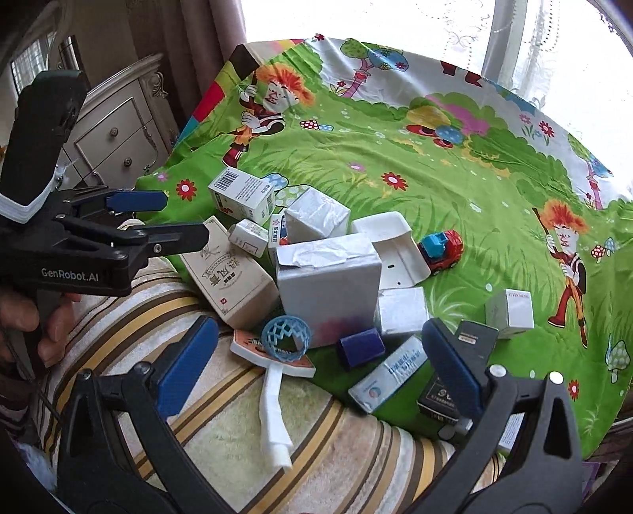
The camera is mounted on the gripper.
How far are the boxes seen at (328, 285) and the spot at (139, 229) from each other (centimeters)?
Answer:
Roughly 11.5cm.
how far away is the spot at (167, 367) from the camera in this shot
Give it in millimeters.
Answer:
Roughly 63mm.
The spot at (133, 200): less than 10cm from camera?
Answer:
No.
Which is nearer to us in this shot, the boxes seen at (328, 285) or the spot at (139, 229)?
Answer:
The spot at (139, 229).
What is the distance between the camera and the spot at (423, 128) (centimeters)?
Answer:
Roughly 40.4cm.
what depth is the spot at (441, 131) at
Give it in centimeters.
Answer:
Roughly 39.6cm.
